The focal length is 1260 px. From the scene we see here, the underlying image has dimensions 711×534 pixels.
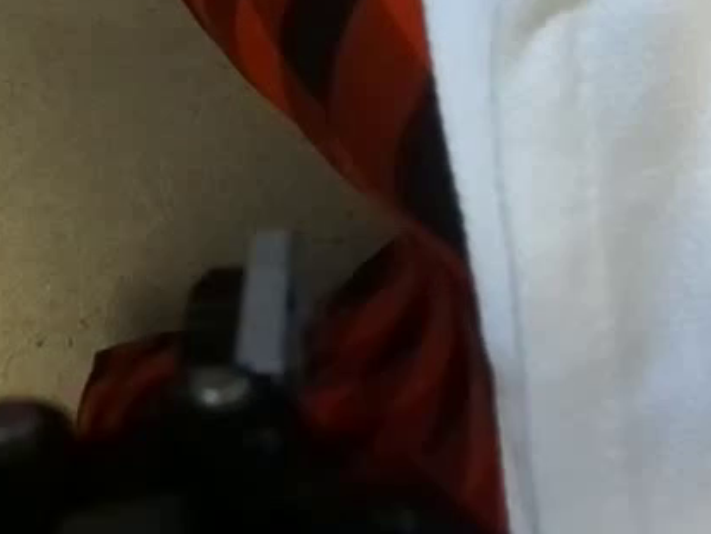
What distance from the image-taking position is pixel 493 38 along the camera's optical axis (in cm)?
17.1

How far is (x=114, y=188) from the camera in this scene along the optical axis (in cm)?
88.5

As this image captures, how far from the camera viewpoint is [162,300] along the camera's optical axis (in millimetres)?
905

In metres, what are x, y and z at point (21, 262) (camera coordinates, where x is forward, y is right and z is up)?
(0.881, -0.233, 0.004)

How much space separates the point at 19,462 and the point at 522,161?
0.289 ft

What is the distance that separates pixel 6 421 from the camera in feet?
0.37

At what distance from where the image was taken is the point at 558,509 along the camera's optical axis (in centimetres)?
18.6

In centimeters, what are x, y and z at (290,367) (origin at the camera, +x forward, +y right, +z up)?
(13.1, -0.7, -1.0)

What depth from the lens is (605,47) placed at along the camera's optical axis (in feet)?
0.57

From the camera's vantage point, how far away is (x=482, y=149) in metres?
0.18

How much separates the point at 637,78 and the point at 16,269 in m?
0.76

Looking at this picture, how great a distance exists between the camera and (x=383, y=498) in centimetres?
10.1

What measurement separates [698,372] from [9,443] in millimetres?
104

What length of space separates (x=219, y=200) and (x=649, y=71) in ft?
2.43

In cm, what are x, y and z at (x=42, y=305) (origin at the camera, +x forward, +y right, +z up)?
(88.9, -22.0, -2.6)

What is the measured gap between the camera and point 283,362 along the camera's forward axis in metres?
0.13
